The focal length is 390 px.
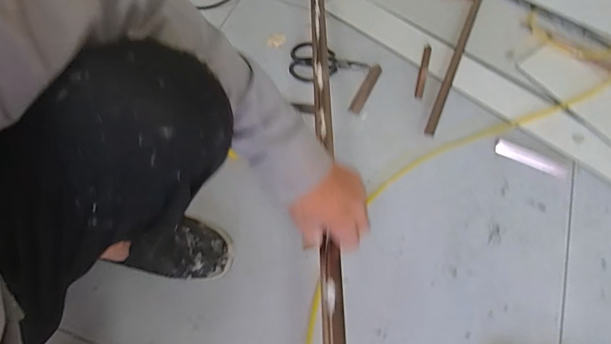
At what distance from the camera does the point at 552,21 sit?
2.821 feet

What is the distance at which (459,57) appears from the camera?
2.699 feet

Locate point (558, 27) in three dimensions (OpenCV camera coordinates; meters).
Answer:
(0.554, -0.316, 0.849)

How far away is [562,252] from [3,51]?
2.522ft

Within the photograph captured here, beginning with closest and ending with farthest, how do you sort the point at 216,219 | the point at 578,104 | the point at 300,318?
the point at 300,318
the point at 216,219
the point at 578,104

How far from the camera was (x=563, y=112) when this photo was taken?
2.494 ft

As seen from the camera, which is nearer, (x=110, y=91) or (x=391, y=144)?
(x=110, y=91)

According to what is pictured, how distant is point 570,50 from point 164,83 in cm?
87.5

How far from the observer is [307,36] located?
33.63 inches

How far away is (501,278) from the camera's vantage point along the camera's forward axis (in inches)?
25.00

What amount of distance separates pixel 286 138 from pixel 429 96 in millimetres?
487

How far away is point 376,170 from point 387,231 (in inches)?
4.41

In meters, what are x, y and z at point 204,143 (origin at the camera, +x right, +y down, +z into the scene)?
(-0.072, -0.020, 0.278)

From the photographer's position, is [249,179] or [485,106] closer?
[249,179]

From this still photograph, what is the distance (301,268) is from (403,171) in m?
0.254

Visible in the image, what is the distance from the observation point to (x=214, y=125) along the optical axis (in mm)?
280

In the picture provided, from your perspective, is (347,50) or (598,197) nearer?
(598,197)

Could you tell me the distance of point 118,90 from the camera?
25.4 cm

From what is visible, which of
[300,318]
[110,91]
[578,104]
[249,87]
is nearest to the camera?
[110,91]

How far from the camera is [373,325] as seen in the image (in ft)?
2.003

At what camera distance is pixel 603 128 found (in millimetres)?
738

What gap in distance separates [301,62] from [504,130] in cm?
42.9

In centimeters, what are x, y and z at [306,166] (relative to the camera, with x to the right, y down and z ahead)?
(0.1, -0.5, 39.5)
